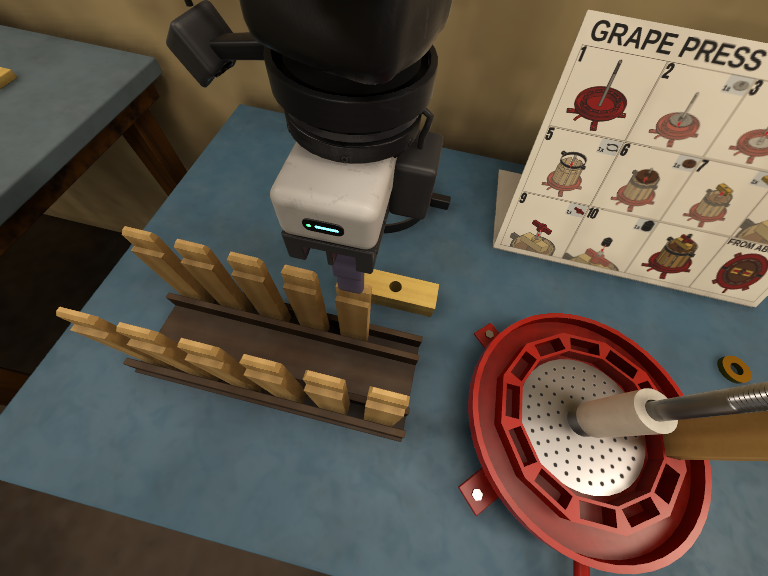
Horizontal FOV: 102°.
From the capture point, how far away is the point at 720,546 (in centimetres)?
34.7

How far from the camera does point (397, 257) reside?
49.7cm

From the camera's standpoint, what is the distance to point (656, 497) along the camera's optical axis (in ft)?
1.009

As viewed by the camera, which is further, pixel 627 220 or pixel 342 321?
pixel 627 220

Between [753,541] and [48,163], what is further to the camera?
[48,163]

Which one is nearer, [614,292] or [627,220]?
[627,220]

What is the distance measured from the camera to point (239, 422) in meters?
0.372

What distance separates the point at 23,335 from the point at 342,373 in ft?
4.807

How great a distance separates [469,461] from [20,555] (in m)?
1.327

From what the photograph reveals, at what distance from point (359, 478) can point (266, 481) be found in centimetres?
10.3

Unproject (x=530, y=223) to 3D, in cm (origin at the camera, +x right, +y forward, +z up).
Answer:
(22.8, 48.4, 10.0)

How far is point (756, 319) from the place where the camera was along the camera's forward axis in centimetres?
48.8

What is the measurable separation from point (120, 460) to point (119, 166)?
992 mm

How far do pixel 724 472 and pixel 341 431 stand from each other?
472mm

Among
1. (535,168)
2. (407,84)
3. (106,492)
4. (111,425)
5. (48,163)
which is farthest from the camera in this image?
(48,163)

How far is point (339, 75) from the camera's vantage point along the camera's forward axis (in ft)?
0.341

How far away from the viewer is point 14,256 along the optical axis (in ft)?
4.211

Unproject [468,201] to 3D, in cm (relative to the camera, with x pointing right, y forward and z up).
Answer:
(15.3, 56.4, 15.7)

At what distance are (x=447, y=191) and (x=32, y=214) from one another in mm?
676

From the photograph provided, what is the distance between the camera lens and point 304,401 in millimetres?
383

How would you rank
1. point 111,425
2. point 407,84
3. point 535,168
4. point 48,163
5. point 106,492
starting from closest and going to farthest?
point 407,84 → point 106,492 → point 111,425 → point 535,168 → point 48,163

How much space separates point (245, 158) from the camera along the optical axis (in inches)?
22.71

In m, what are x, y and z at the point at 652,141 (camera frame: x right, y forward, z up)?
(0.350, 0.406, 0.191)
